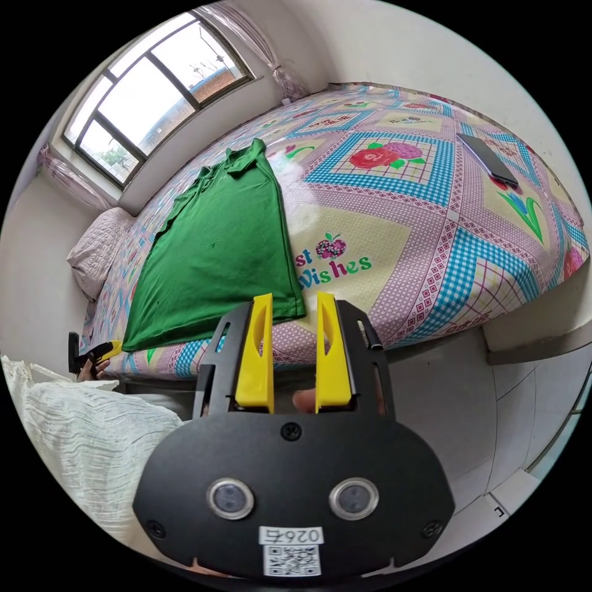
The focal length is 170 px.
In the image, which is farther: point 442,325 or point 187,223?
point 187,223

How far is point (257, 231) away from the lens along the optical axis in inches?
10.50

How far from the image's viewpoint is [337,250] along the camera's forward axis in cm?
20.7

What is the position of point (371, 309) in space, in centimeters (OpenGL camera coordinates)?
(7.7, -0.9, -16.6)

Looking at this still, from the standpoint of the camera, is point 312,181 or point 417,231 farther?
point 312,181

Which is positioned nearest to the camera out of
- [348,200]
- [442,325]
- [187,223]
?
[442,325]

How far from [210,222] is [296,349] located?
35.0cm

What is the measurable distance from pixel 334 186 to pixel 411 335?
24.7 cm

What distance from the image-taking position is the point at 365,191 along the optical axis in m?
0.21

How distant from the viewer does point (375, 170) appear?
0.22 meters

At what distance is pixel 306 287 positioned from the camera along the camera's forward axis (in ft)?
0.69

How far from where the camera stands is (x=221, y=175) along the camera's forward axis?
0.48 m

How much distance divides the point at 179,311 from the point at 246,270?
0.541 ft

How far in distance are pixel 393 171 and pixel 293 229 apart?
0.632ft

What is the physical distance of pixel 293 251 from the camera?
0.23m

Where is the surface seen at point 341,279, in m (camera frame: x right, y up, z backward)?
(0.054, 0.025, -0.195)

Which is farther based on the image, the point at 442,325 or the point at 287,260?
the point at 287,260

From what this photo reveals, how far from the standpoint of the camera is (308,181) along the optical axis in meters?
0.27

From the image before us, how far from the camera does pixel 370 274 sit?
0.596 ft

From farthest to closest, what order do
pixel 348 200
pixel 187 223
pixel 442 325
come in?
1. pixel 187 223
2. pixel 348 200
3. pixel 442 325

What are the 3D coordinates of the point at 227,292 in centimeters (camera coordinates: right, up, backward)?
(-10.3, 1.2, -24.8)

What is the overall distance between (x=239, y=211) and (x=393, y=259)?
0.29m
